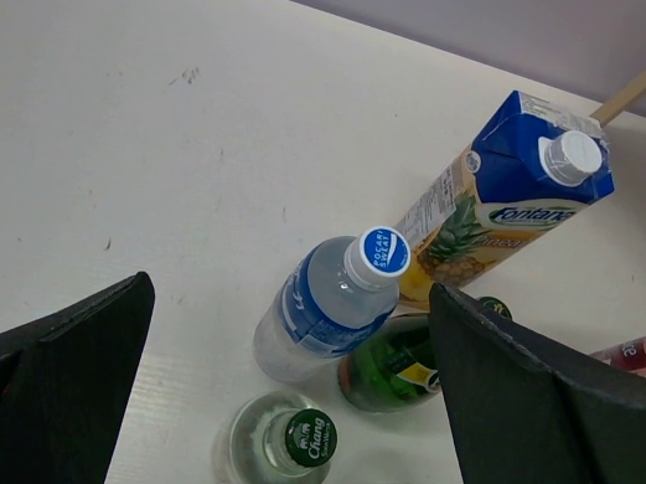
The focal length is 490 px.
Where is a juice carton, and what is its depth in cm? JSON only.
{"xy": [535, 168], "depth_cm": 28.7}
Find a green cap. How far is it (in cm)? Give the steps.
Position in the image: (311, 434)
Edges: (285, 438), (336, 438)
Span in the image = 336 − 285 = 51 px
Physical span ≈ 2.6 cm
Distance from the camera = focal length × physical span / span in the image = 490 × 2.6 / 51 = 25.0 cm
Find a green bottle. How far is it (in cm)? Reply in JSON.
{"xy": [388, 375], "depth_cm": 34.4}
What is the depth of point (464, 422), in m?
0.115
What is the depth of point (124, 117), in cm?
48.4
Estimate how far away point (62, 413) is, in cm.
9.7
